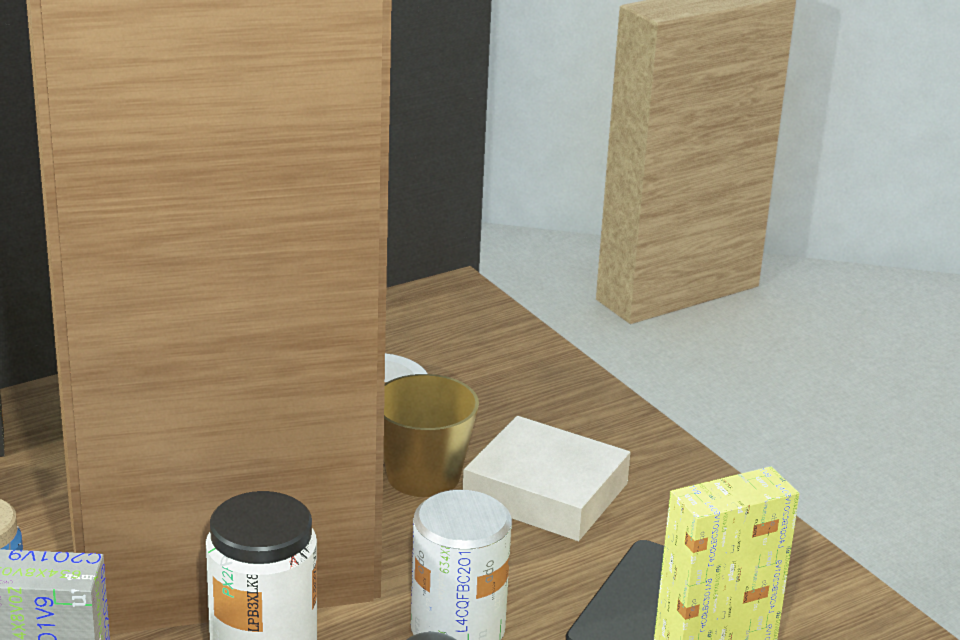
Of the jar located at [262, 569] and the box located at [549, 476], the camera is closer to the jar.
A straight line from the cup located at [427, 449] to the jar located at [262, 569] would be 1.0 ft long.
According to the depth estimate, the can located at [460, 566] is 4.5 ft from the camera.
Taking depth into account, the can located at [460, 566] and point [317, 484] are 0.4 ft apart.
